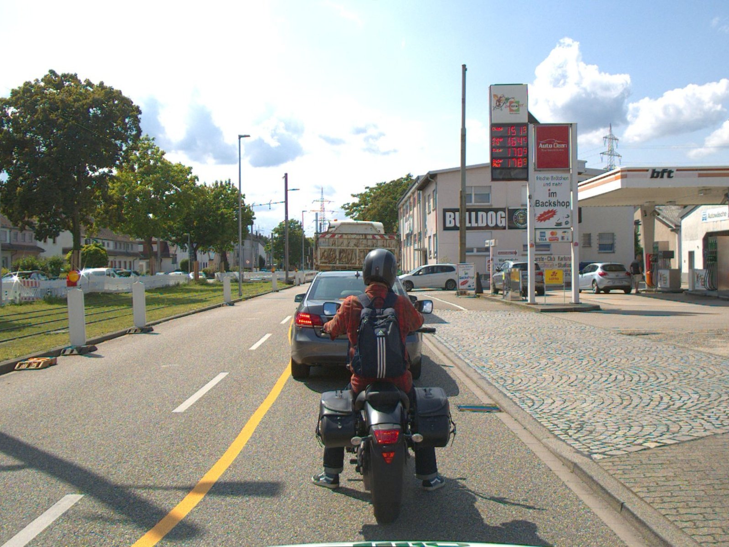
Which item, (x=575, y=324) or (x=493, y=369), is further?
(x=575, y=324)

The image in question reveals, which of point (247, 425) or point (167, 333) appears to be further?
point (167, 333)

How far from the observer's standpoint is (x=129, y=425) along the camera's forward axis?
735 cm

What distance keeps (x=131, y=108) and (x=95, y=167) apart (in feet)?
14.3

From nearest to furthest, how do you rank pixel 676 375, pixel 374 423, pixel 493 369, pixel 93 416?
pixel 374 423 < pixel 93 416 < pixel 676 375 < pixel 493 369

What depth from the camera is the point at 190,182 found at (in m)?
59.1

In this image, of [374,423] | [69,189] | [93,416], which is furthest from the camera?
[69,189]

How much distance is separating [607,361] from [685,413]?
365 centimetres

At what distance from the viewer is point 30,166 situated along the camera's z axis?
38.6 metres

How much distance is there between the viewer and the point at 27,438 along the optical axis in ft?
22.5

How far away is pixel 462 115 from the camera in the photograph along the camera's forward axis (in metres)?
36.8

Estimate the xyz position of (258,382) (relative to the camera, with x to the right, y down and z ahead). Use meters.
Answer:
(-1.45, 1.42, 10.12)

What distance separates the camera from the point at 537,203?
25.6 meters

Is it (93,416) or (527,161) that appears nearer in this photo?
(93,416)

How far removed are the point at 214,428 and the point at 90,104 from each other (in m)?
35.8

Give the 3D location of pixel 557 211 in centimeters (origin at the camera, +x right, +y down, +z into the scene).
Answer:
(674, -207, 2566)

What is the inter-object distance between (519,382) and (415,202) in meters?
58.0

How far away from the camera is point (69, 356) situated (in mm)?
13970

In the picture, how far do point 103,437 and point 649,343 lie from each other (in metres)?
10.2

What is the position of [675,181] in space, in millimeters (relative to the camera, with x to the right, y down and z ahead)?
(12102, -3400, 28480)

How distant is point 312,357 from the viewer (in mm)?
9483

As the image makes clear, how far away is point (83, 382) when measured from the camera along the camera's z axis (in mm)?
10434

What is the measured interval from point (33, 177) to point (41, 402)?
32814mm
